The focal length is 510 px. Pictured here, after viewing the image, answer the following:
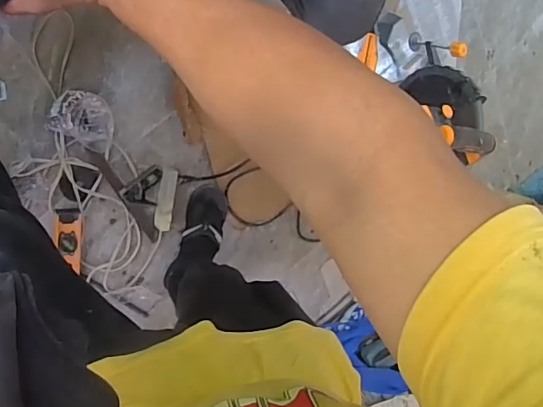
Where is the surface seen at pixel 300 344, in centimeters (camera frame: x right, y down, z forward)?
(3.7, 16.4, 58.5)

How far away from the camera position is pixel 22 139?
94.5 centimetres

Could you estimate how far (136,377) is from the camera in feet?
1.493

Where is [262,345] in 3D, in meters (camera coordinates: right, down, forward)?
(-0.007, 0.159, 0.560)

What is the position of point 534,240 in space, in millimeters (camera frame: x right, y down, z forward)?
(115, 18, 201)

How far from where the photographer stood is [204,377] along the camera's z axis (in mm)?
476

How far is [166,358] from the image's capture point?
0.495 metres

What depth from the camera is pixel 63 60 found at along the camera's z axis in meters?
0.931

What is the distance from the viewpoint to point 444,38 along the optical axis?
4.603 feet

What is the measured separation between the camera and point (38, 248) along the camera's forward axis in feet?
2.067

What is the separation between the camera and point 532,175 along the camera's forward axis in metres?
1.939

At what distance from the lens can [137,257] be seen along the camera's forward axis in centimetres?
117.5
